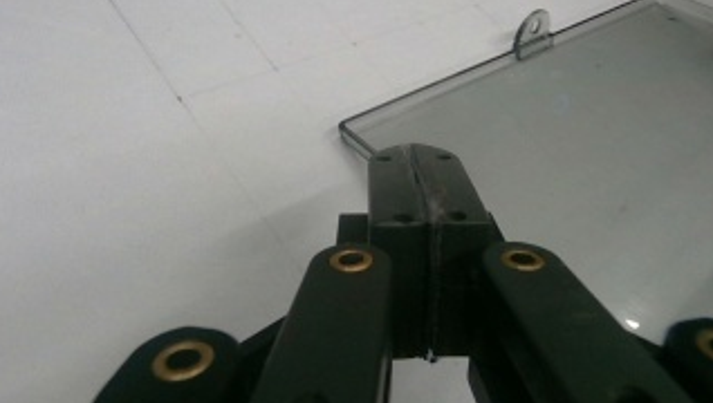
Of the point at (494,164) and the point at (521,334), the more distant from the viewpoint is the point at (494,164).
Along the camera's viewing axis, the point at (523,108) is 166 mm out.
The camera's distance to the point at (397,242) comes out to 85 mm.
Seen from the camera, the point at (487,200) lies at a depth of 138 mm.
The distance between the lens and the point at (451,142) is 152 mm.
